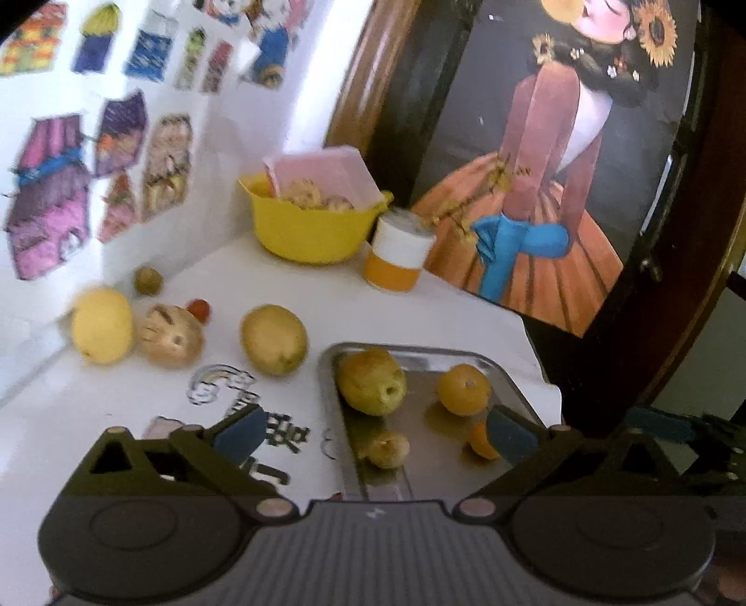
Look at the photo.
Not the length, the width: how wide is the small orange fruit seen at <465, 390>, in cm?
Around 4.5 centimetres, I'd say.
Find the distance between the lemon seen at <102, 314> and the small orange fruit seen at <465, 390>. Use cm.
Best guess: 30.4 centimetres.
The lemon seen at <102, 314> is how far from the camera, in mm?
Depth: 200 millimetres.
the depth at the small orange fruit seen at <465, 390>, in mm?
Looks like 291 millimetres.
